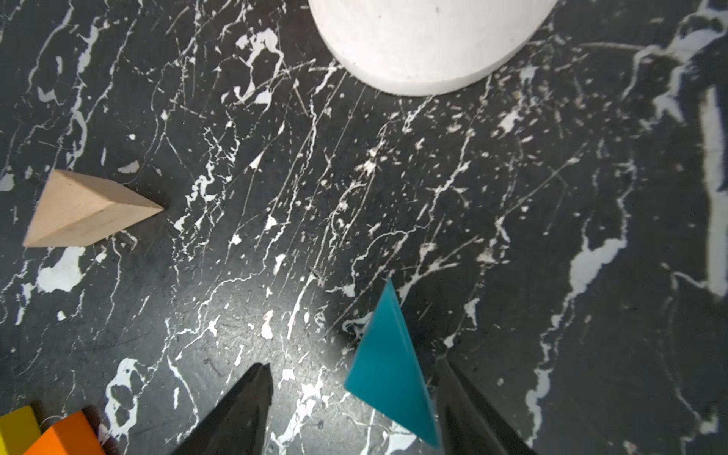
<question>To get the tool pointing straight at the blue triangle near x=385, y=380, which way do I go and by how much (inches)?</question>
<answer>right 0.4 / down 0.0</answer>
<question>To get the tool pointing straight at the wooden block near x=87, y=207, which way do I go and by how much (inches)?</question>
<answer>left 5.1 / up 1.7</answer>
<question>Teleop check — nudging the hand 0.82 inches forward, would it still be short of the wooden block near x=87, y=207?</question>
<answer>Yes.</answer>
